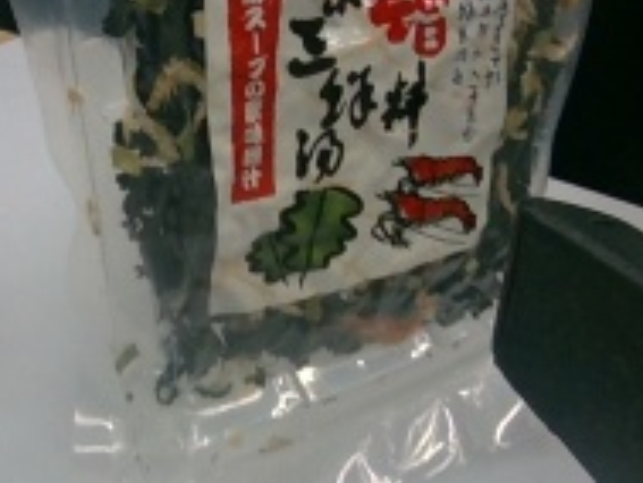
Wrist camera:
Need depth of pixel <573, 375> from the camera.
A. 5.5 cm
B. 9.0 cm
B
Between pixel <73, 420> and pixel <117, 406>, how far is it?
1.7 cm
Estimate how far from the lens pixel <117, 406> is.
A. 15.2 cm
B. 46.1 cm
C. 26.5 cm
C
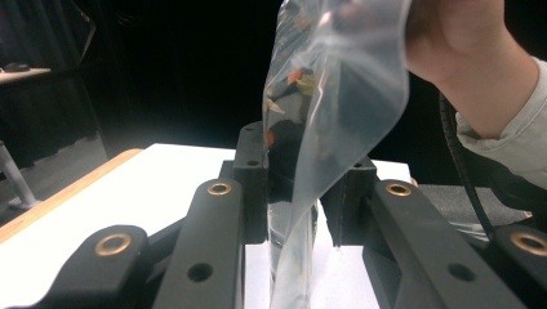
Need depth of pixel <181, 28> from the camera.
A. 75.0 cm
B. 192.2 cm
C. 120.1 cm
C
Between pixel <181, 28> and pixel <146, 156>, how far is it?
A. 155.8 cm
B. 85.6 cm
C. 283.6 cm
B
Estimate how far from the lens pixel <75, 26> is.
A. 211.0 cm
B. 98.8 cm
A
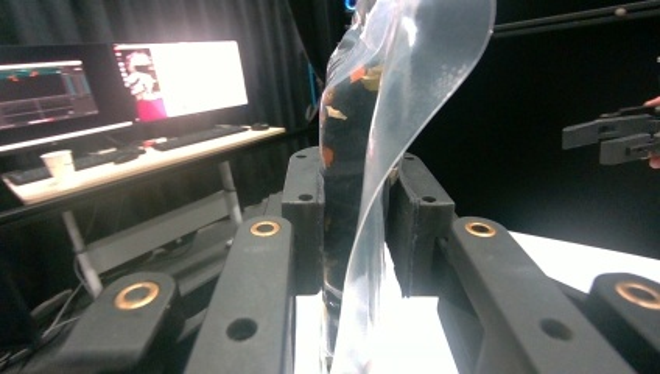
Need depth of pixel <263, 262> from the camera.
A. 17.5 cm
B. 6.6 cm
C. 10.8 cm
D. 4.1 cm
B
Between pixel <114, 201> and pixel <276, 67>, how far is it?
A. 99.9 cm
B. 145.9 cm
B
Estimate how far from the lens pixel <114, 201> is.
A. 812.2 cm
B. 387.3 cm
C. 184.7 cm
C
